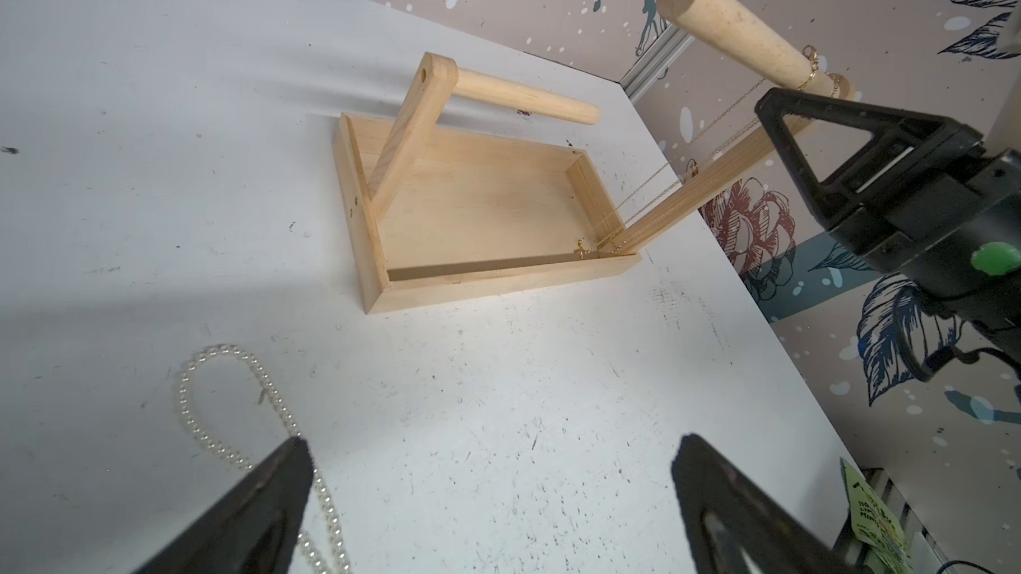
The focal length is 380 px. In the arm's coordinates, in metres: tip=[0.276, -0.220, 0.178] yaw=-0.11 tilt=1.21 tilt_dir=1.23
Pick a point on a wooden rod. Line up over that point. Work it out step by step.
Wooden rod: pixel (488, 88)
Spot straight below the gripper: (337, 513)
Offset right in the picture ≈ 0.007 m
Offset up in the picture ≈ 0.183 m
Picture right, in the arm's axes = (cos(yaw), sin(yaw)) = (cos(-0.11), sin(-0.11)) = (0.994, -0.110)
Picture up, in the arm's axes = (-sin(yaw), cos(yaw)) = (0.110, 0.994)
Move = offset right × picture right + offset up × picture up = 0.007 × (0.994, -0.110) + 0.183 × (0.110, 0.994) = (0.027, 0.181) m
Goal = tip + move = (0.276, -0.220) + (0.027, 0.181) = (0.303, -0.039) m
Length of the move = √(0.027² + 0.181²) = 0.183 m
Already lined up (within 0.02 m)? 0.183 ≥ 0.02, so no
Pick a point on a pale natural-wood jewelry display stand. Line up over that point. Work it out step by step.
Pale natural-wood jewelry display stand: pixel (469, 210)
Spot straight below the gripper: (337, 513)
Offset right in the picture ≈ 0.068 m
Offset up in the picture ≈ 0.234 m
Picture right, in the arm's axes = (cos(yaw), sin(yaw)) = (cos(-0.11), sin(-0.11)) = (0.994, -0.110)
Picture up, in the arm's axes = (-sin(yaw), cos(yaw)) = (0.110, 0.994)
Move = offset right × picture right + offset up × picture up = 0.068 × (0.994, -0.110) + 0.234 × (0.110, 0.994) = (0.093, 0.225) m
Goal = tip + move = (0.276, -0.220) + (0.093, 0.225) = (0.369, 0.005) m
Length of the move = √(0.093² + 0.225²) = 0.243 m
Already lined up (within 0.02 m)? 0.243 ≥ 0.02, so no
